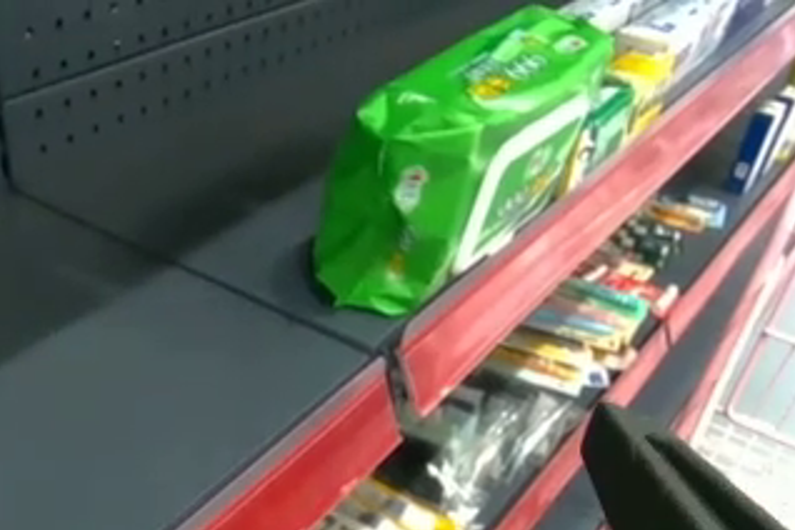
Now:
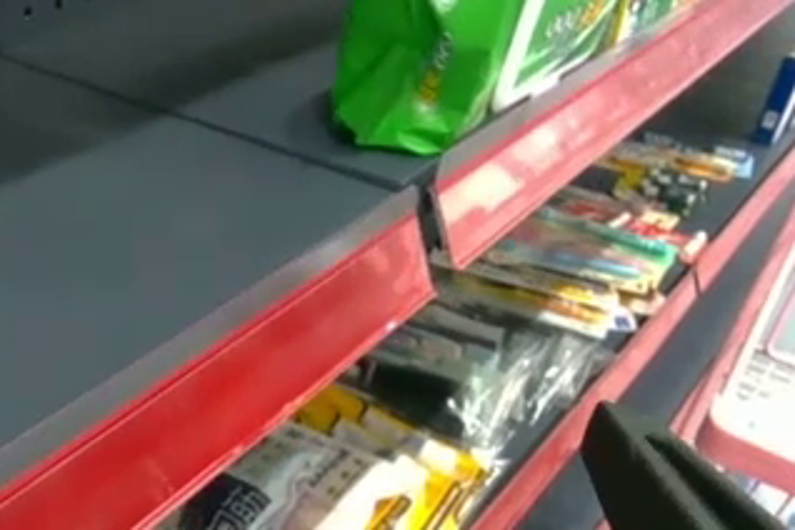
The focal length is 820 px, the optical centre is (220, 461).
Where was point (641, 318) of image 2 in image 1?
[614, 373]
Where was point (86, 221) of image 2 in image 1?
[103, 390]
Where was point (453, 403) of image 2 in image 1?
[433, 466]
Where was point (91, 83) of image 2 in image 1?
[102, 227]
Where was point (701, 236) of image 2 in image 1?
[672, 289]
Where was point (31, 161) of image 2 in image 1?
[53, 320]
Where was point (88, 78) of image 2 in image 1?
[99, 221]
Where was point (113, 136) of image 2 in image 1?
[123, 290]
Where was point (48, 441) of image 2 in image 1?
out of view
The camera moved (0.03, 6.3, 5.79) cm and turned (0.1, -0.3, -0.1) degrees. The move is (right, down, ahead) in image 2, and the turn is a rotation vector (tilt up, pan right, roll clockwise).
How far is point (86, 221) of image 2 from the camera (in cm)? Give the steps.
Same point in image 1: (103, 390)
Lens distortion: small
With the camera's turn undone = (103, 390) rotated by (-0.1, 0.3, 0.1) degrees = (108, 391)
Parallax in y = 391 - 221 = 170 px
Pixels from centre = 391 - 461 = -70 px
Depth = (focal length · move down - pixels from centre · move ahead) / parallax = (820 · 6.3 - (-70) · 5.79) / 170 = (5166 - (-405.3)) / 170 = 5571.3 / 170 = 32.8 cm
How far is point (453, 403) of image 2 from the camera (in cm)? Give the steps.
Same point in image 1: (433, 466)
Lens distortion: small
With the camera's turn undone = (433, 466) rotated by (-0.1, 0.3, 0.1) degrees = (438, 468)
Parallax in y = 468 - 403 = 65 px
Pixels from centre = 468 - 461 = 7 px
Depth = (focal length · move down - pixels from centre · move ahead) / parallax = (820 · 6.3 - 7 · 5.79) / 65 = (5166 - 40.53) / 65 = 5125.47 / 65 = 78.9 cm
